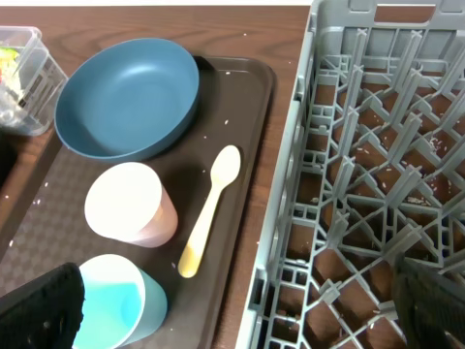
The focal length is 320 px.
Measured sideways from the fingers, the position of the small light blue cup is 4 inches to the left.
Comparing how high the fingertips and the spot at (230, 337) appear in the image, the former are higher.
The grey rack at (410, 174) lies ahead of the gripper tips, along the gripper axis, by 7 inches.
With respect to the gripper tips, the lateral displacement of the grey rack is 6 inches to the right.
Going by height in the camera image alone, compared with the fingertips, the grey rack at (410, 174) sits higher.
